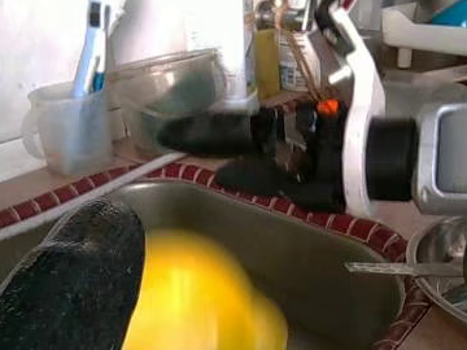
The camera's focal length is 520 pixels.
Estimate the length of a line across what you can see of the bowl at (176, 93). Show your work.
Physical size ≈ 11.7 cm
Opposite edges: (123, 118), (222, 73)
Size in pixels = √((222 − 123)² + (118 − 73)²) = 109 px
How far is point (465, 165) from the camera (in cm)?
24.9
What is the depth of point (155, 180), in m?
0.524
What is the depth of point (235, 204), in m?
0.488
